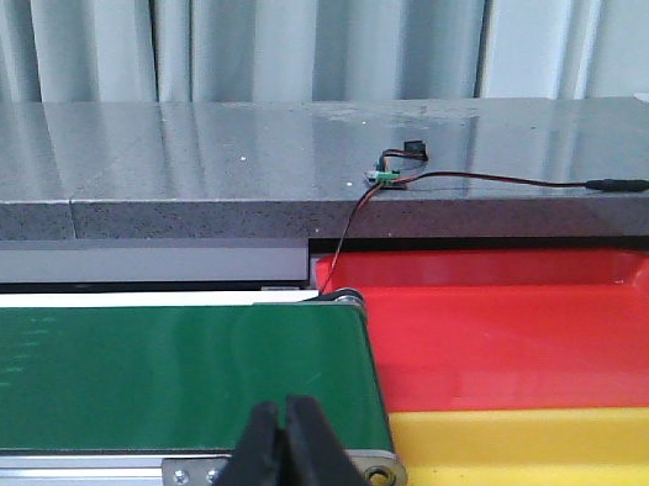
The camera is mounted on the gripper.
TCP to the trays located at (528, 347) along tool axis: 34.9cm
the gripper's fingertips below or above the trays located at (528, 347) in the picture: below
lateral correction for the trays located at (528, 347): right
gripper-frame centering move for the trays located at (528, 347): right: 19.7cm, down: 15.3cm
